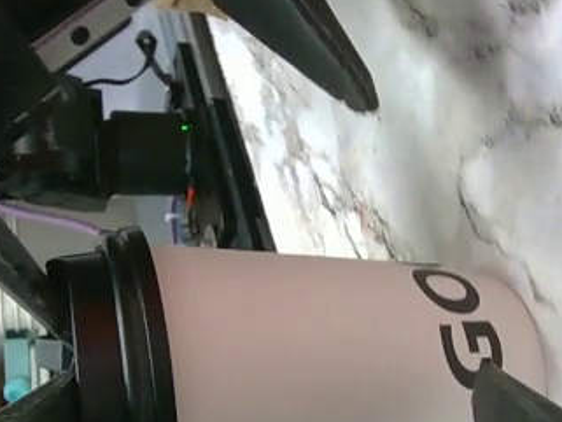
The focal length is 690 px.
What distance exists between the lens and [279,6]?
174mm

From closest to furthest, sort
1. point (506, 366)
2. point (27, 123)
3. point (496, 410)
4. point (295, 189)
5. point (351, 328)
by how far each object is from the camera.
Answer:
point (496, 410) < point (351, 328) < point (506, 366) < point (27, 123) < point (295, 189)

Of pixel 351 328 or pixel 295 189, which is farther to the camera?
pixel 295 189

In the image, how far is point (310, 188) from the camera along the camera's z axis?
0.334m

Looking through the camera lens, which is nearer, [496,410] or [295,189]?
[496,410]

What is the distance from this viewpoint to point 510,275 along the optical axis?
19.3 centimetres

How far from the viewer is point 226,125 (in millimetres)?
471

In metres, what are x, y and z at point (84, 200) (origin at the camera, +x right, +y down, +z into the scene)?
(-0.136, -0.006, 0.489)

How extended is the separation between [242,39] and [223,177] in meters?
0.090

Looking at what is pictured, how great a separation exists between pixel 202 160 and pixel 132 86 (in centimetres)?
13.9

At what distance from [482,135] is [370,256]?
8.3cm

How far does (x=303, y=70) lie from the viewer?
0.616 ft

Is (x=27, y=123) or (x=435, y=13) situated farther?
(x=435, y=13)

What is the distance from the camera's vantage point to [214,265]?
151 millimetres

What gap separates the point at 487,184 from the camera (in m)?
0.204

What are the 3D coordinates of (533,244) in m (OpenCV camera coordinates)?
(0.069, 0.009, 0.184)

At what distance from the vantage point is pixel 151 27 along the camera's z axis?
0.630 m

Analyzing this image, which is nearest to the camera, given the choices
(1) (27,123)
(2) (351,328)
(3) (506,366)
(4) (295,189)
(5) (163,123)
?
(2) (351,328)

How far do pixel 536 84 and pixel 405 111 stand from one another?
70 mm

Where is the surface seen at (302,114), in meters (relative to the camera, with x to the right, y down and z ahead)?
(0.011, -0.047, 0.345)

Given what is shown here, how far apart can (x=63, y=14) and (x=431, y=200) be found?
12.7cm

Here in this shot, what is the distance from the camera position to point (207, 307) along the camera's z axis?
0.141m

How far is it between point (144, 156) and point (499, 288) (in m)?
0.355
